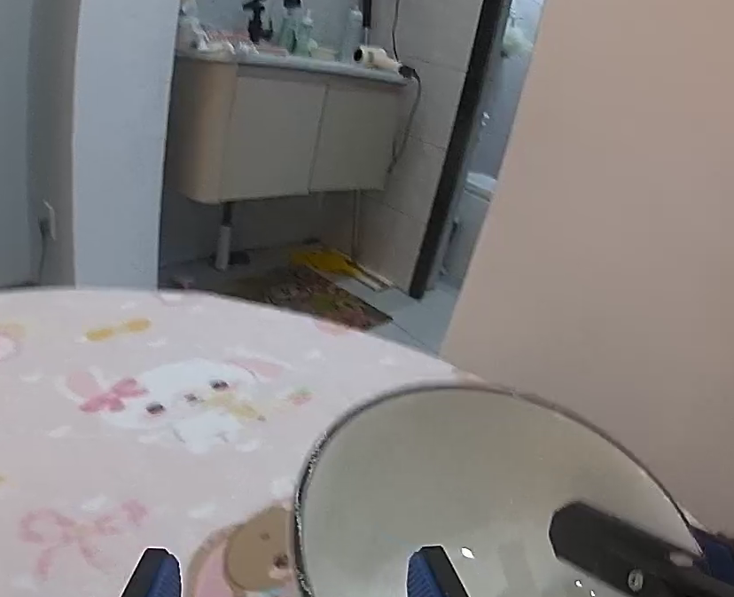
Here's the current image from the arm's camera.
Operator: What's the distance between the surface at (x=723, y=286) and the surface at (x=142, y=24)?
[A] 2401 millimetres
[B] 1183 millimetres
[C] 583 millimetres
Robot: B
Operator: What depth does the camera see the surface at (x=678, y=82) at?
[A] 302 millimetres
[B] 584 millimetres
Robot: A
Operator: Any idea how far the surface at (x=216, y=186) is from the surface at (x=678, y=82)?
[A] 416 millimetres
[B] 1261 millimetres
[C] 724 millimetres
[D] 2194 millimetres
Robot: B
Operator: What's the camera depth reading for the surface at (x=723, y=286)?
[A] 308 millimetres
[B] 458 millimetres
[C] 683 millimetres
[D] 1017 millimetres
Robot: A
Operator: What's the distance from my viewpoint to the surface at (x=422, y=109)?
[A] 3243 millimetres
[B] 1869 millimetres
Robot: B
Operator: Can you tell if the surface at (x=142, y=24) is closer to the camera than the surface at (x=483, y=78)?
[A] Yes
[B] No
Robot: A
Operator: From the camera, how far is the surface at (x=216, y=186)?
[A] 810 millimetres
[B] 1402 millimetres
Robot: B
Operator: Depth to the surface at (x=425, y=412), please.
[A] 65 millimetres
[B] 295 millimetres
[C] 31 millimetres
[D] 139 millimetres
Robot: D
